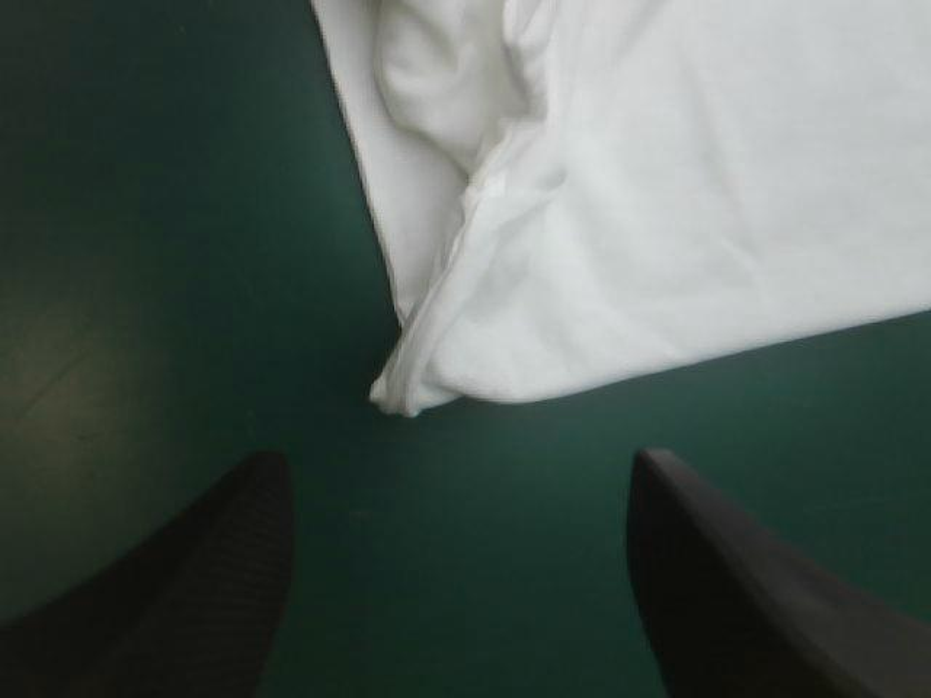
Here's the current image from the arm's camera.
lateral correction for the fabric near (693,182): Right
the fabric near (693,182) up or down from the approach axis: Up
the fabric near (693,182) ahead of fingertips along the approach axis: 159 mm
